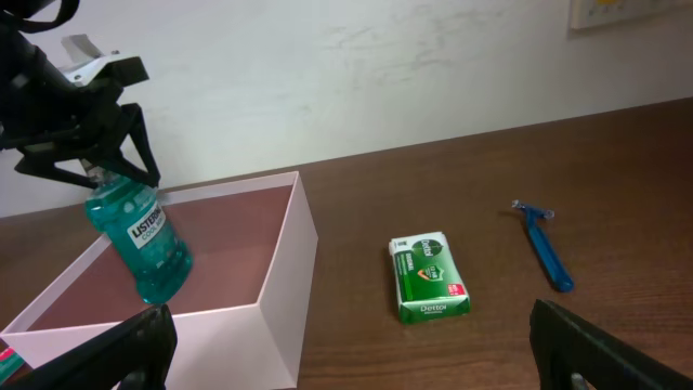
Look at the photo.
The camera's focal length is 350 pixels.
<question>Say whether the blue razor located at (561, 281) is less than 15 cm from the pincer tips.
A. Yes
B. No</question>
<answer>B</answer>
<question>Give me the depth of the bottle located at (126, 215).
A. 58.5 cm
B. 32.8 cm</question>
<answer>B</answer>
<question>Forward gap along the approach axis between gripper tips and the green Dettol soap bar located at (431, 290)?
A. 15.8 cm
B. 9.2 cm</question>
<answer>A</answer>
